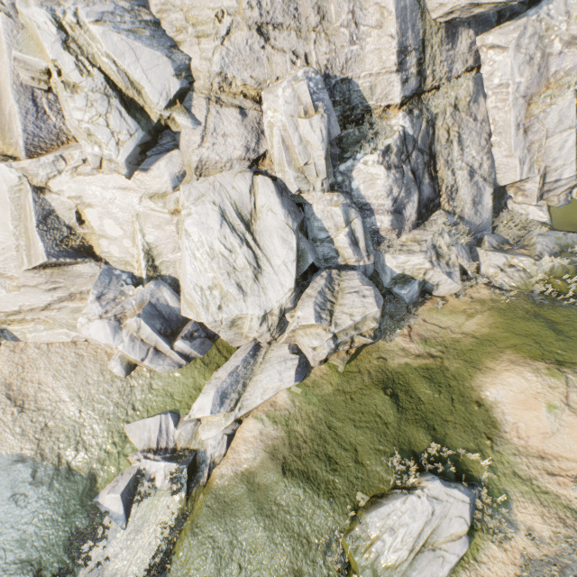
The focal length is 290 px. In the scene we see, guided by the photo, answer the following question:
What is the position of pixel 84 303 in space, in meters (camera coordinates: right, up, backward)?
(-8.68, -0.63, -12.26)

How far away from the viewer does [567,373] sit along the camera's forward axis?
30.7 feet

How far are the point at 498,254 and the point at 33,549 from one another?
2052 cm

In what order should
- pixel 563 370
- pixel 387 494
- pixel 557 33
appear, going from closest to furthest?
pixel 387 494 < pixel 563 370 < pixel 557 33

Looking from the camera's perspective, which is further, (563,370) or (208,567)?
(563,370)

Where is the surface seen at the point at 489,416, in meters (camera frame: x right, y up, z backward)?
(6.60, -4.18, -9.45)

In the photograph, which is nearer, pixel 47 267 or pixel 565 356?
pixel 565 356

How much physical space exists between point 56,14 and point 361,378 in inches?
634

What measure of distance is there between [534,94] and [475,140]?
2585 mm

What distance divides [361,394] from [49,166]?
14629 millimetres

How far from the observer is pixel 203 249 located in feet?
36.0

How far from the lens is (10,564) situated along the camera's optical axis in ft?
30.8

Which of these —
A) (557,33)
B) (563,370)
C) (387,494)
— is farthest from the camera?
(557,33)

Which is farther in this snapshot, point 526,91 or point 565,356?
point 526,91

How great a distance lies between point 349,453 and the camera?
9406 mm

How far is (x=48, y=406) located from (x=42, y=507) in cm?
343

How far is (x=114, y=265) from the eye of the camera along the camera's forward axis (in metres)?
12.0

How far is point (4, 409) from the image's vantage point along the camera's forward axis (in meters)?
11.3

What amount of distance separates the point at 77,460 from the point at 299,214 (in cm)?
1262

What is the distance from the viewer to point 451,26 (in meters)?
11.4

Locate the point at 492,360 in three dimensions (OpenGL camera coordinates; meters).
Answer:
(7.29, -2.56, -10.30)

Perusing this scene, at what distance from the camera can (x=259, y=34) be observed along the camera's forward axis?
1045 cm

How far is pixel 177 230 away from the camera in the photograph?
1193cm
